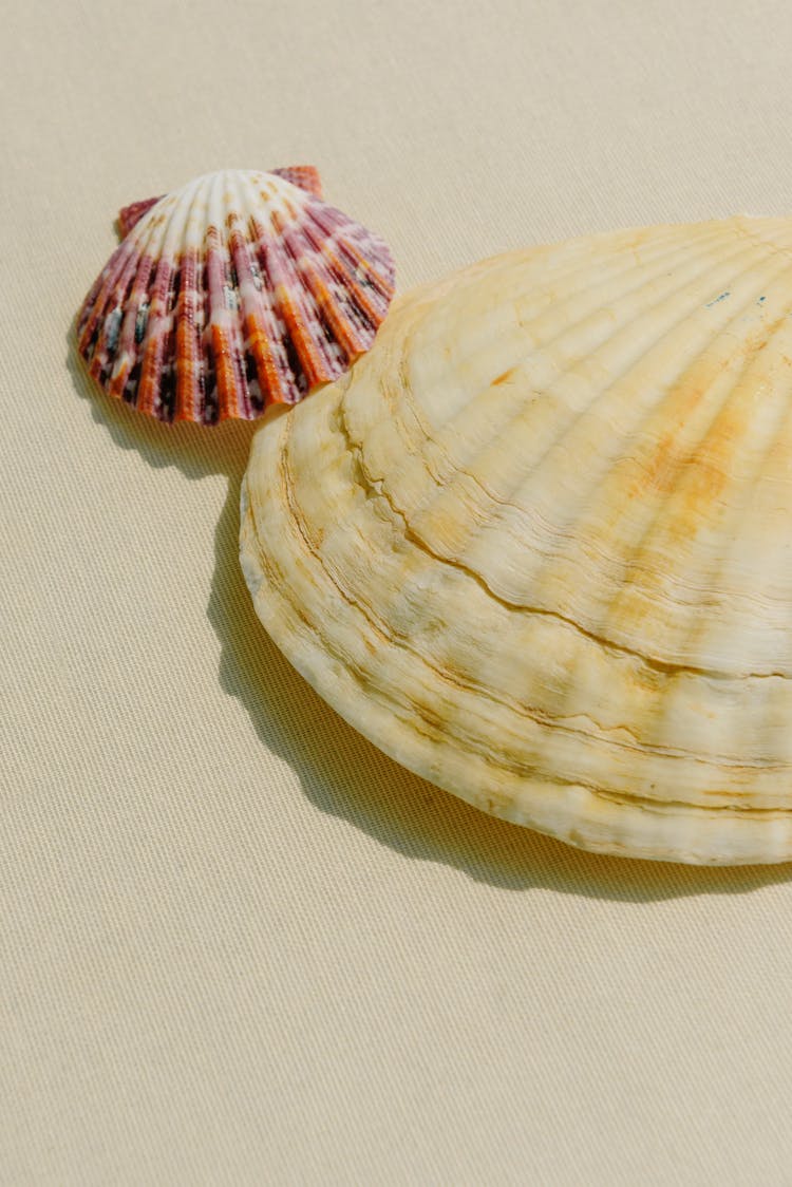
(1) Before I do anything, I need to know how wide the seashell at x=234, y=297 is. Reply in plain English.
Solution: Something like 0.041 meters.
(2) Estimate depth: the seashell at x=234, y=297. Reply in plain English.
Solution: 0.220 meters or so.
